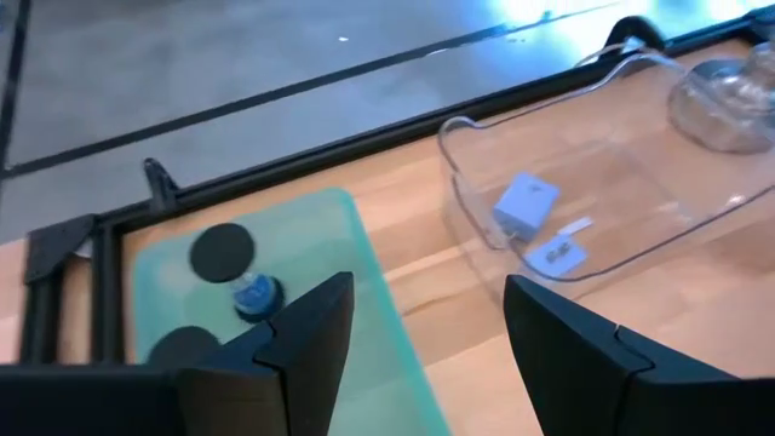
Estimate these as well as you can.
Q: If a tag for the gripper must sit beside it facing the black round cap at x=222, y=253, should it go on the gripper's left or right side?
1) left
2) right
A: 1)
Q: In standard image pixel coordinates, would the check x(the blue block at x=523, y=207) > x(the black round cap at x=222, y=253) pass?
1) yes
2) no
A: 1)
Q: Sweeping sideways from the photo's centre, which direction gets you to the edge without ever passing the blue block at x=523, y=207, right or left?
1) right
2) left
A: 2)
